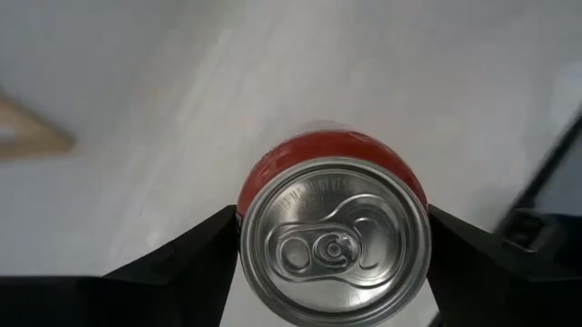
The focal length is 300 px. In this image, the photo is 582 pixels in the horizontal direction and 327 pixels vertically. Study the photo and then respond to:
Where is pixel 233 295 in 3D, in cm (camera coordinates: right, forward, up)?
(-7.3, 35.2, -15.5)

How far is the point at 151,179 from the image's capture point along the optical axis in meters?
0.33

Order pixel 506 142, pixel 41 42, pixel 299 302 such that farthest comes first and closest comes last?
pixel 506 142, pixel 41 42, pixel 299 302

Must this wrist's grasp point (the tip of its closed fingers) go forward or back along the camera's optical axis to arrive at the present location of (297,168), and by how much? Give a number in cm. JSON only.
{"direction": "back", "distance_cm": 2.0}

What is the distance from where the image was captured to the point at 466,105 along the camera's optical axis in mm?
337

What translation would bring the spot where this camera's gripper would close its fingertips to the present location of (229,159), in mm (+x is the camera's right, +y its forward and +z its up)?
(-82, 221, 27)

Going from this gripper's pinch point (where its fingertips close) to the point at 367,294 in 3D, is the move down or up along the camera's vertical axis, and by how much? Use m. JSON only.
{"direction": "down", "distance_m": 0.022}

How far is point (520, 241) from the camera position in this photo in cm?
33.2

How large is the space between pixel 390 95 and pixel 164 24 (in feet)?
0.84

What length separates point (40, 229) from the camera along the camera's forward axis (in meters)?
0.33

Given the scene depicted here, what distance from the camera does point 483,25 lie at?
1.070 feet

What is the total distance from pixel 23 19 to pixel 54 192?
0.596ft

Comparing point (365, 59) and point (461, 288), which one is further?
point (365, 59)

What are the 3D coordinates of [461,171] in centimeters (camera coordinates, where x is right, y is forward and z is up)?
(19.9, 34.7, -0.6)

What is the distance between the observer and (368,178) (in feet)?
0.29

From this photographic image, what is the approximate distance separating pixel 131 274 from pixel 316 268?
0.175ft

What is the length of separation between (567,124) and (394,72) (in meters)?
0.22

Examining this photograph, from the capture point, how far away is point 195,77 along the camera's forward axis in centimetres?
31.7

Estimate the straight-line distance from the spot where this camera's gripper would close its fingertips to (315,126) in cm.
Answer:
23.0

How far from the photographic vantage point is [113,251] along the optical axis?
0.34 meters

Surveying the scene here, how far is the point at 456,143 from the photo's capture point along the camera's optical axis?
0.34 metres

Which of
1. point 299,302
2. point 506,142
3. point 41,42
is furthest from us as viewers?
point 506,142

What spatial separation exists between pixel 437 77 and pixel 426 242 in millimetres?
298

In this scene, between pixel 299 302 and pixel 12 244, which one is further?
pixel 12 244

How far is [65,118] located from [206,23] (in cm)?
18.5

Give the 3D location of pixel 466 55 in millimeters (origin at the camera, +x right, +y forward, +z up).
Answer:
(196, 330, 125)

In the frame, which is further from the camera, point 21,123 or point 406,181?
point 21,123
